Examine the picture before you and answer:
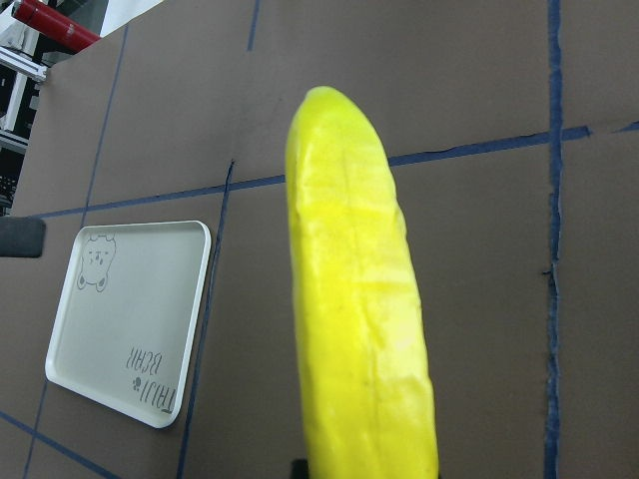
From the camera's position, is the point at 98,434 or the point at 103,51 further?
the point at 103,51

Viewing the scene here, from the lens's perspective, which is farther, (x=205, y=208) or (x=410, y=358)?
(x=205, y=208)

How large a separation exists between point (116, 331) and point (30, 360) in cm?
29.3

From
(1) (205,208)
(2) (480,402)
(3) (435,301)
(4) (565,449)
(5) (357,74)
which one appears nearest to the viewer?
(4) (565,449)

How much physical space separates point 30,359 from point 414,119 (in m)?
0.830

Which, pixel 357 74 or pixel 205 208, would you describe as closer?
pixel 357 74

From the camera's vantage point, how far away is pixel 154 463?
1.900ft

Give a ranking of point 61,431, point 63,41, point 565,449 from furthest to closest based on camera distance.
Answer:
1. point 63,41
2. point 61,431
3. point 565,449

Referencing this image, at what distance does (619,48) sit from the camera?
0.359m

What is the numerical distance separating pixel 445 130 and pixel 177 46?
0.564 meters

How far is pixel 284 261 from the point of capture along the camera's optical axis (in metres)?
0.525

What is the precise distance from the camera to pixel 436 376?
0.386 meters

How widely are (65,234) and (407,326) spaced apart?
93.8cm

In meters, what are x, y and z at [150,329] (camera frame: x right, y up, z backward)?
(-0.240, -0.129, -0.650)

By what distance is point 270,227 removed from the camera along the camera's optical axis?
0.553 m

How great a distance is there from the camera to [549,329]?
0.343 meters

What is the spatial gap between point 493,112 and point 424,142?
0.221 feet

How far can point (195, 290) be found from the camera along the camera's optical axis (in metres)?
0.608

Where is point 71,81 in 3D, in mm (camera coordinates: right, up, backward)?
(-580, 365, -1072)

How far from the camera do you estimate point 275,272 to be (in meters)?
0.529

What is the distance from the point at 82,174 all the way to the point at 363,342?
94.7cm

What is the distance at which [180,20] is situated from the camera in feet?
2.663

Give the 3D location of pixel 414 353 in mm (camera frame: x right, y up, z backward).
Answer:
(24, -29, -116)
